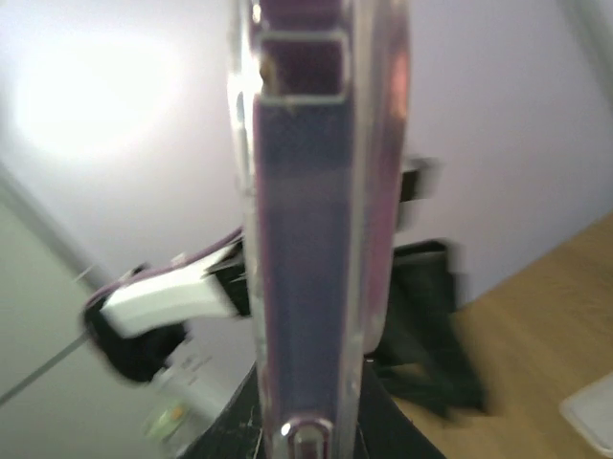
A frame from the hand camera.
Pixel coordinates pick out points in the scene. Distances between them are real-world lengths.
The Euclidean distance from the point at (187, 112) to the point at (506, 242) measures 67.3 cm.
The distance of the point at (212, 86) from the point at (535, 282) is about 67.8 cm.
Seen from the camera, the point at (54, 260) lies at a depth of 78.3 cm.
